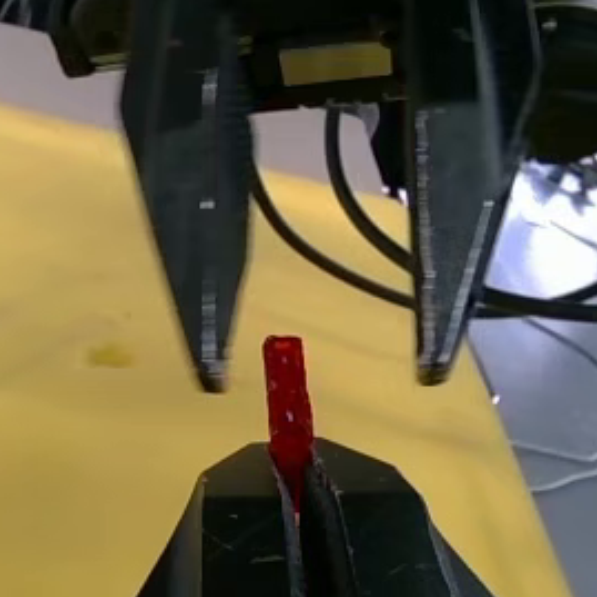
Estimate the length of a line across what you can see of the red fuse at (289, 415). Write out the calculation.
Actual size ≈ 1.8 cm
Edges: (284, 335), (296, 507)
Apparent size = sqrt((296 - 284)^2 + (507 - 335)^2) = 172 px
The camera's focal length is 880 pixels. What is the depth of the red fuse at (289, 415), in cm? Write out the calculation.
Distance = focal length * actual size / apparent size = 880 * 1.8 / 172 = 9.2 cm
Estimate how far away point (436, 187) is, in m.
0.106
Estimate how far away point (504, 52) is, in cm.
11.2
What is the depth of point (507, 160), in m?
0.106
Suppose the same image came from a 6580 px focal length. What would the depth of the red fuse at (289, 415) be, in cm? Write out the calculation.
Distance = focal length * actual size / apparent size = 6580 * 1.8 / 172 = 68.9 cm
